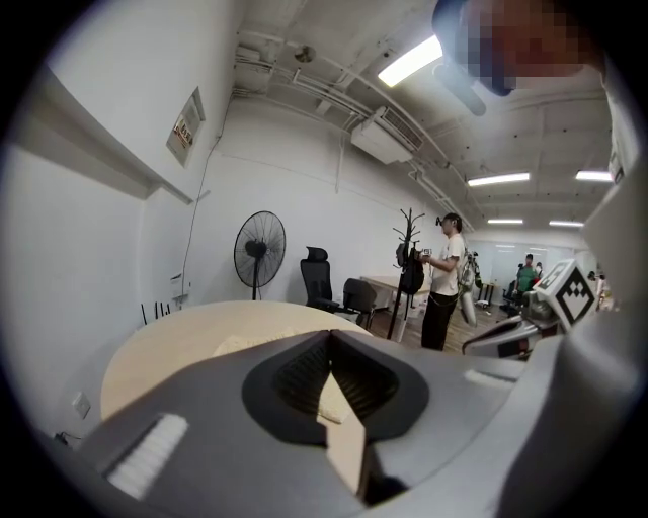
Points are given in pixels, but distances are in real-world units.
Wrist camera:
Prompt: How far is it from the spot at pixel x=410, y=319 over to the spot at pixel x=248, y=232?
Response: 3.0m

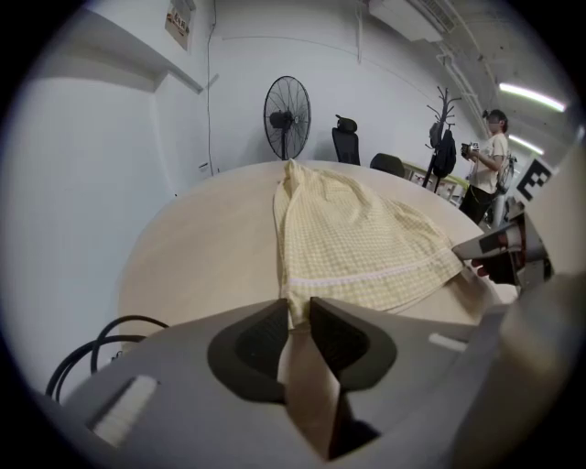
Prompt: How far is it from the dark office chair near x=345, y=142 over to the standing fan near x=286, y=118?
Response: 0.6m

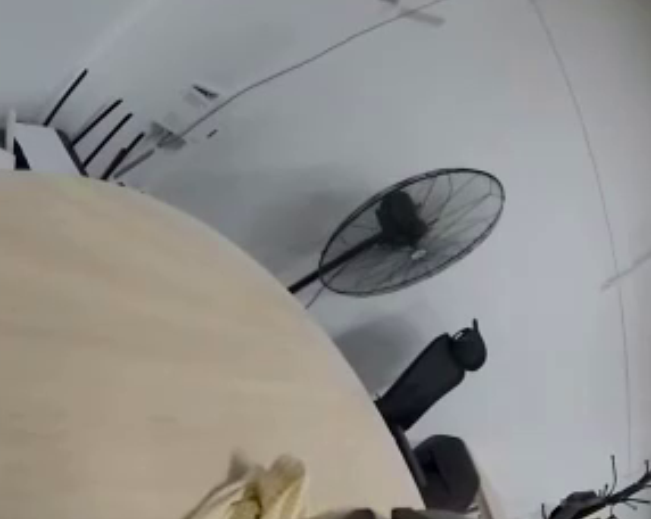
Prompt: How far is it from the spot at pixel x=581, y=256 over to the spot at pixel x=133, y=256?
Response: 2.1m

